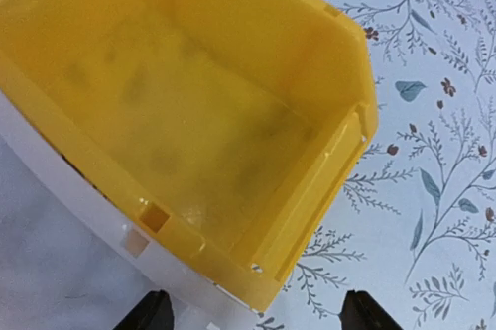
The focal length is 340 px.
### From the fingertips, how would one move along the gripper's axes to arrive at the yellow plastic open-topped bin @ (201, 87)?
0.034 m to the left / 0.028 m up / 0.130 m forward

